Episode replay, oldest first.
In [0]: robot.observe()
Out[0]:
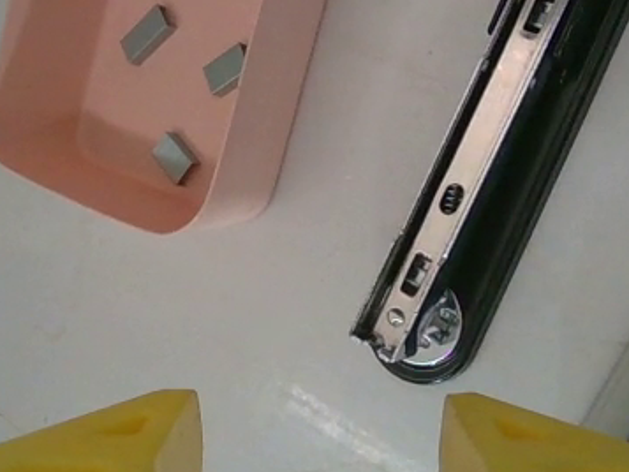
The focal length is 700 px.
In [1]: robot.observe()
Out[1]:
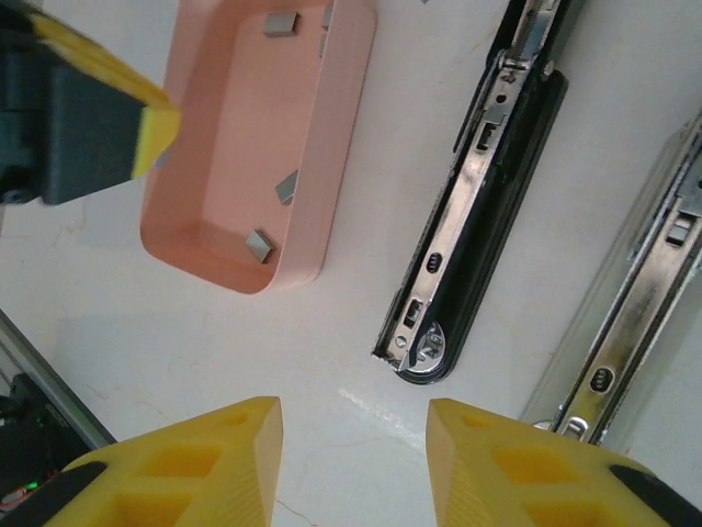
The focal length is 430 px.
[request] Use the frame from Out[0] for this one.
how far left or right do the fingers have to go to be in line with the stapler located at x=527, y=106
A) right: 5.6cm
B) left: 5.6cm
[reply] A
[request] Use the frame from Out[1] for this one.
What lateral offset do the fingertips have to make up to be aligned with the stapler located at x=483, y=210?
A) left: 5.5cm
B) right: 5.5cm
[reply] B
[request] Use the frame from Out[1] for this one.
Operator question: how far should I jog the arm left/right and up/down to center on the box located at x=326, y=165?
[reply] Left: 1.5cm, then up: 1.7cm.
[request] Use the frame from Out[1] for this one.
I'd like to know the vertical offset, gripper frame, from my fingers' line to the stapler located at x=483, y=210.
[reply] Up: 1.0cm.
